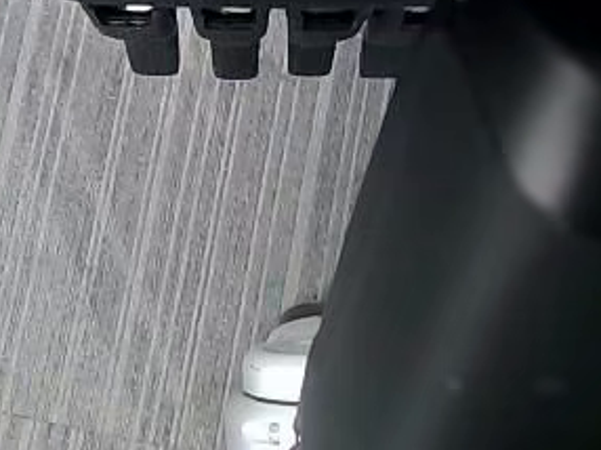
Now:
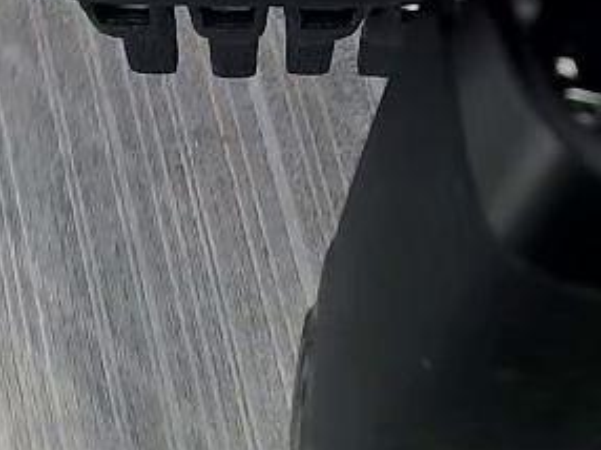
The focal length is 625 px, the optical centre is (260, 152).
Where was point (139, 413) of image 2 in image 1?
[105, 282]
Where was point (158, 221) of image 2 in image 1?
[191, 127]
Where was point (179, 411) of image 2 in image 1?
[140, 296]
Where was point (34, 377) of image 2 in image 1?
[30, 211]
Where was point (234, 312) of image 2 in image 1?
[223, 234]
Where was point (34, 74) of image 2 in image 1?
out of view
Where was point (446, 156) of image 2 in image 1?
on the gripper
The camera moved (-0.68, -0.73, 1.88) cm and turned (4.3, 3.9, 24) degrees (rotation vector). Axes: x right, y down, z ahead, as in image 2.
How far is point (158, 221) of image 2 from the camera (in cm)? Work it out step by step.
Match in image 1: (191, 127)
Lens distortion: small
With the camera's turn undone = (191, 127) rotated by (-4.3, -3.9, -24) degrees = (154, 212)
Parallax in y = 212 - 221 = -9 px, too small to triangulate
Estimated depth ≈ 60.0 cm
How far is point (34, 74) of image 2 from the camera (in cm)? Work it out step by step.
Match in image 1: out of view, so can't triangulate
Estimated depth ≈ 63.2 cm
